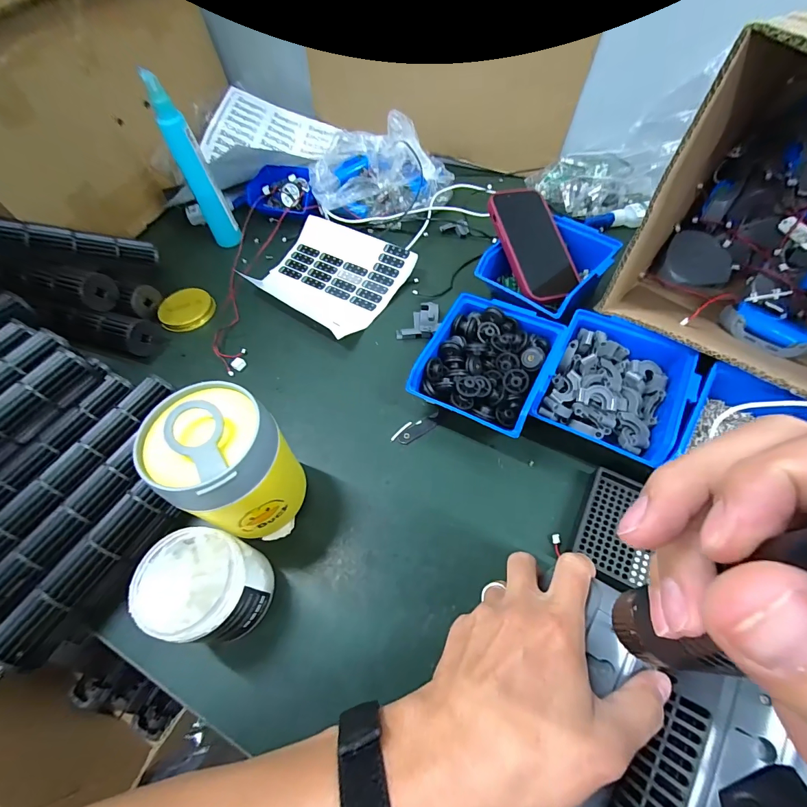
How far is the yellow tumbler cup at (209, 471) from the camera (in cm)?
31.6
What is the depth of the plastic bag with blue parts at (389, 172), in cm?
56.2
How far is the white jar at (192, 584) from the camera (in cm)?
30.0
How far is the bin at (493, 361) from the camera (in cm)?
39.9
